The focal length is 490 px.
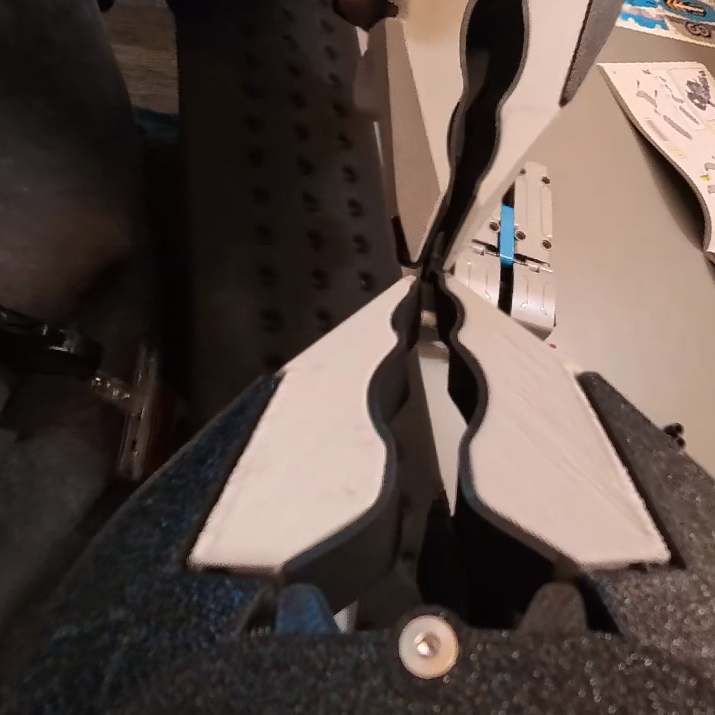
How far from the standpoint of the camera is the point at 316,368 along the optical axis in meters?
0.10

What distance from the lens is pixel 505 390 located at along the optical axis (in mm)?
89

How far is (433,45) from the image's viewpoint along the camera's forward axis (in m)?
0.12

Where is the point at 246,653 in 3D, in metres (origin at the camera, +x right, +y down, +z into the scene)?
(-0.010, 0.030, 0.055)

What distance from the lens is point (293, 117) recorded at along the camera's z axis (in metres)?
0.26

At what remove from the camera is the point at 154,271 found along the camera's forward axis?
0.24 m

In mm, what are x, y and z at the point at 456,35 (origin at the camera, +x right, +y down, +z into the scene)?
(27, -87, 125)

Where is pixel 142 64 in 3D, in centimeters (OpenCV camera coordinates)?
(-40.1, -57.2, 100.8)

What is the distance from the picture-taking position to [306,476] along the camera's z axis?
78 mm

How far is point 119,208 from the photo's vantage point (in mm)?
229

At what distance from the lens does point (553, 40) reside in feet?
0.44

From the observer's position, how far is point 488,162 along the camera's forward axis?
138 mm
